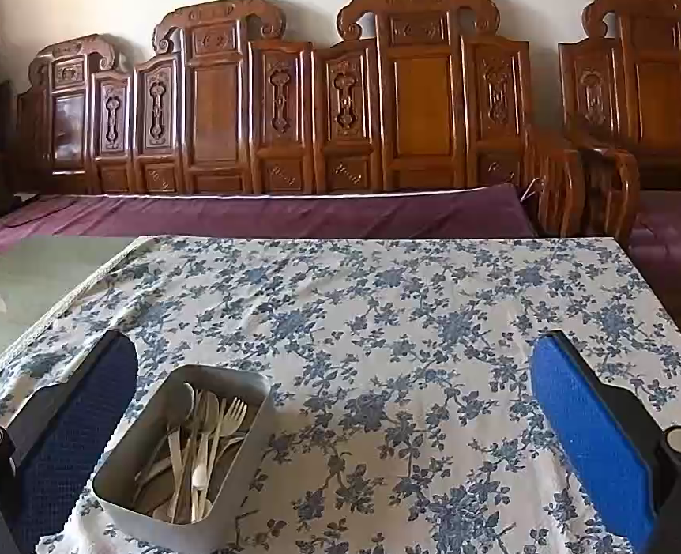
Q1. Need to know the nearer one: the surface at x=193, y=518 or the surface at x=190, y=22.
(a) the surface at x=193, y=518
(b) the surface at x=190, y=22
A1. a

Q2. nearer the camera? the surface at x=371, y=74 or the surface at x=456, y=545
(a) the surface at x=371, y=74
(b) the surface at x=456, y=545
A2. b

Q3. Tell me how far into the scene the surface at x=239, y=521 sits, measured from the camera.
(a) 0.21 m
(b) 0.79 m
(c) 0.40 m
(d) 1.56 m
A3. c

Q4. Quick check: how far is the surface at x=103, y=107 from the surface at x=456, y=545?
(a) 4.09 m
(b) 1.89 m
A4. b

Q5. How far does the camera sit from the surface at x=103, y=107?
(a) 0.38 m
(b) 0.80 m
(c) 1.68 m
A5. c

Q6. What's the z-distance of the surface at x=380, y=80 from the camera?
(a) 1.44 m
(b) 0.73 m
(c) 0.37 m
A6. a

Q7. How far apart, point to point, are the surface at x=193, y=518 and the surface at x=190, y=22?
(a) 2.85 m
(b) 1.63 m
A7. b

